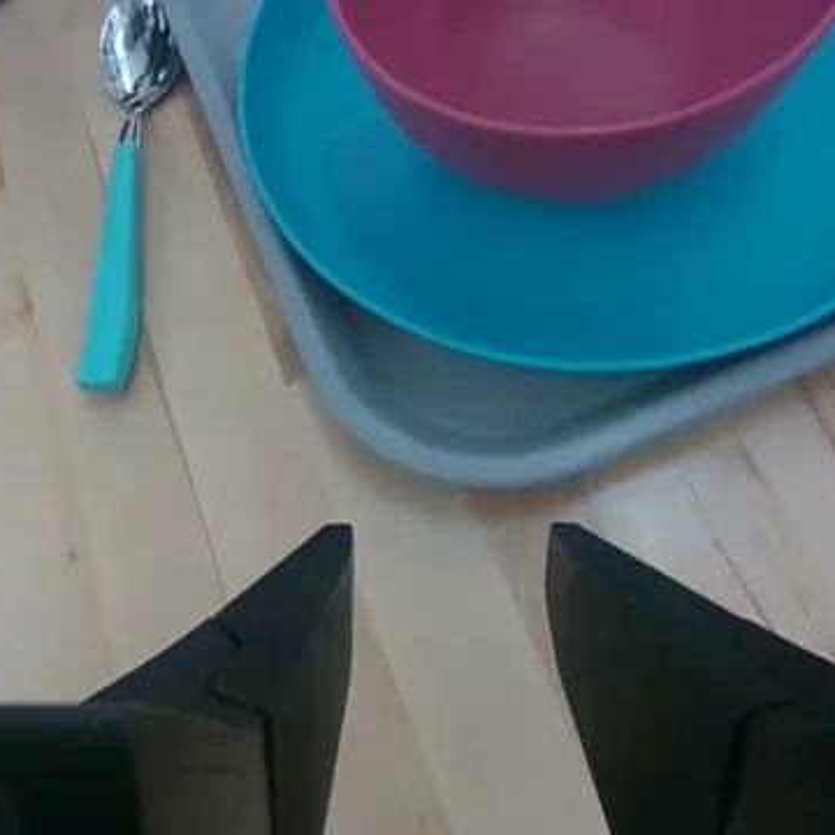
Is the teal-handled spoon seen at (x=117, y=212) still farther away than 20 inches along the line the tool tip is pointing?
no
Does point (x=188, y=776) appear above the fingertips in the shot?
no
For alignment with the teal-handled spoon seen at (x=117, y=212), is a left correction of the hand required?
yes
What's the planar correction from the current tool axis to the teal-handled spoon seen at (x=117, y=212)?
4.6 inches left, 1.2 inches up
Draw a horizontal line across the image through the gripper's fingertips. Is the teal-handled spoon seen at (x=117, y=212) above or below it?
above
